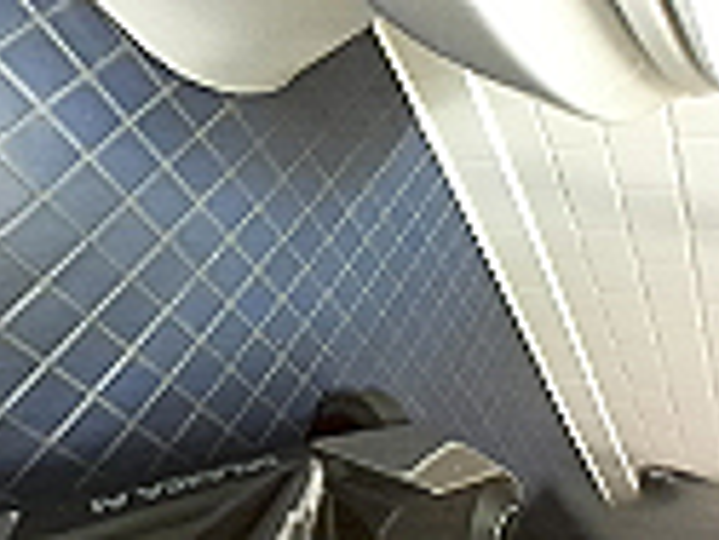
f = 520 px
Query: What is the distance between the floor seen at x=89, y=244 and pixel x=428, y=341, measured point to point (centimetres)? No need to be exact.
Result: Just about 55 cm.
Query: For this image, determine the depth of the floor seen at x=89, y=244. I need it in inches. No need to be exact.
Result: Around 19 in.
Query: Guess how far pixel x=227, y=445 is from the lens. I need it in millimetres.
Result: I'd estimate 604 mm.
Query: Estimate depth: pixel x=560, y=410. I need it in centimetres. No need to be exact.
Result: Looks like 129 cm.
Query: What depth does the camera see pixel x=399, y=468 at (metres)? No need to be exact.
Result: About 0.47 m from the camera.
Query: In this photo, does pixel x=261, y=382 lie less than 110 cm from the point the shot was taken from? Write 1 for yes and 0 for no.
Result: 1
